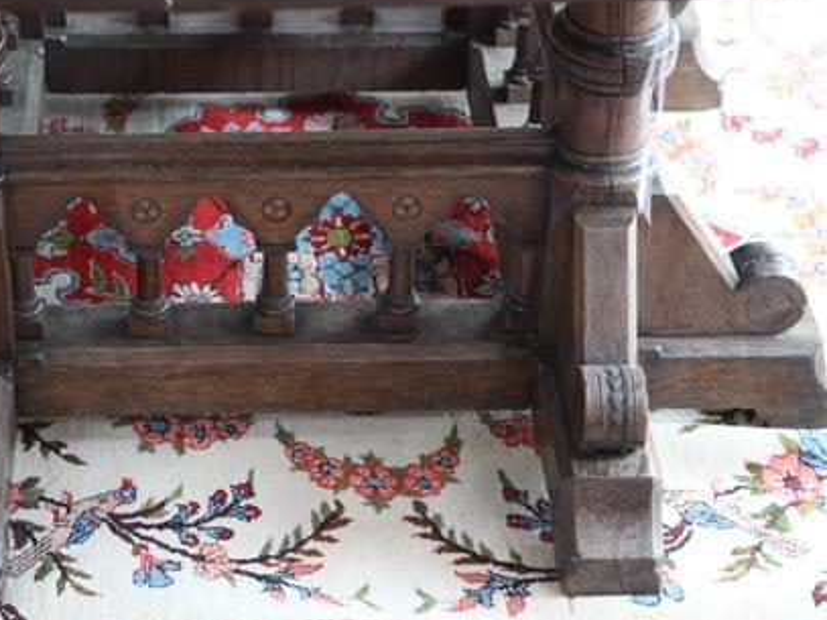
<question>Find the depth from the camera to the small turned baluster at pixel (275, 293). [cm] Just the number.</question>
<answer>346.9</answer>
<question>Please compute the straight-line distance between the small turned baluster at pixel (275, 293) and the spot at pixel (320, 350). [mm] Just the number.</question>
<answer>85</answer>
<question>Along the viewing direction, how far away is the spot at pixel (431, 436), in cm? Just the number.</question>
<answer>355.7</answer>
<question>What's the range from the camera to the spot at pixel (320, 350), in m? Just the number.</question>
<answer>3.488</answer>
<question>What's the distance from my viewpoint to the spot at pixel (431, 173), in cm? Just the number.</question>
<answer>335.0</answer>
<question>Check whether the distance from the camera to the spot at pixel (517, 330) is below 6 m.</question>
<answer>Yep</answer>
